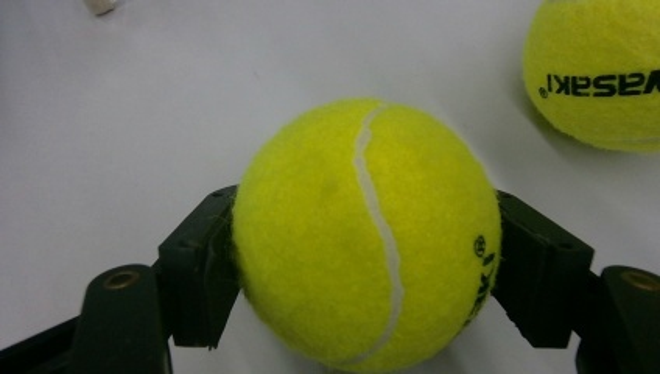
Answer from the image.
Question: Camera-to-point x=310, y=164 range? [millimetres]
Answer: 66 mm

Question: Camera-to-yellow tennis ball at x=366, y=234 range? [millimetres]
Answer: 61 mm

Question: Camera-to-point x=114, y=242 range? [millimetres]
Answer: 127 mm

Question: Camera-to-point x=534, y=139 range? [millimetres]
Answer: 130 mm

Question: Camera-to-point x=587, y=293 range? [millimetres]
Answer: 68 mm

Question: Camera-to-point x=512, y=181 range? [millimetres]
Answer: 125 mm

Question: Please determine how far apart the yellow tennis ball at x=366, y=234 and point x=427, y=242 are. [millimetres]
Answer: 11 mm

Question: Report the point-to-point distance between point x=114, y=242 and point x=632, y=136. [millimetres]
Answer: 176 mm

